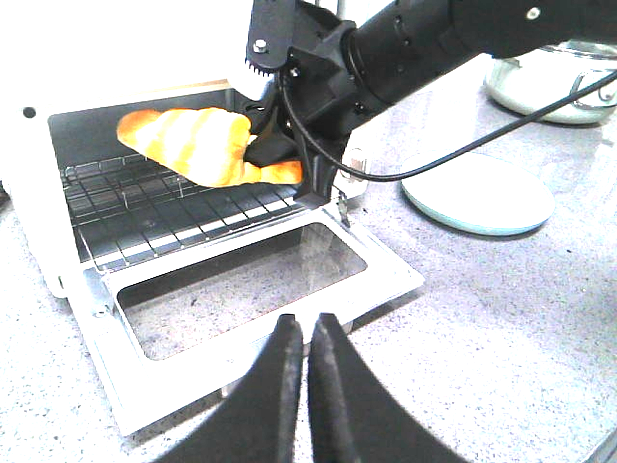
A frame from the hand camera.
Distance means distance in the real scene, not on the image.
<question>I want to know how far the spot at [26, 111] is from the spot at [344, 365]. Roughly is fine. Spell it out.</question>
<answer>Thirty-two centimetres.</answer>
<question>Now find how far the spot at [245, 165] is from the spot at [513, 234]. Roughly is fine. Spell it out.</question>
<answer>Thirty-six centimetres.</answer>
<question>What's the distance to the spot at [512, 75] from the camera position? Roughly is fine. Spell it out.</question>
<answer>Ninety centimetres.</answer>
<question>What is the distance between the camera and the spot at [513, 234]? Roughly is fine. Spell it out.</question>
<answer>Fifty-nine centimetres.</answer>
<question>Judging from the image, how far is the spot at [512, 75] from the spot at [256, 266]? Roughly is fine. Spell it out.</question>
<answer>Sixty-eight centimetres.</answer>
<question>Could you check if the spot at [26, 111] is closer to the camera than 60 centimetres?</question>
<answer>Yes.</answer>
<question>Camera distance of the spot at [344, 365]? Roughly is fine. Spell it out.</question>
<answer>Nine centimetres.</answer>
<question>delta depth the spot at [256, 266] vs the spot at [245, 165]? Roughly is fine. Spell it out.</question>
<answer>Ten centimetres.</answer>
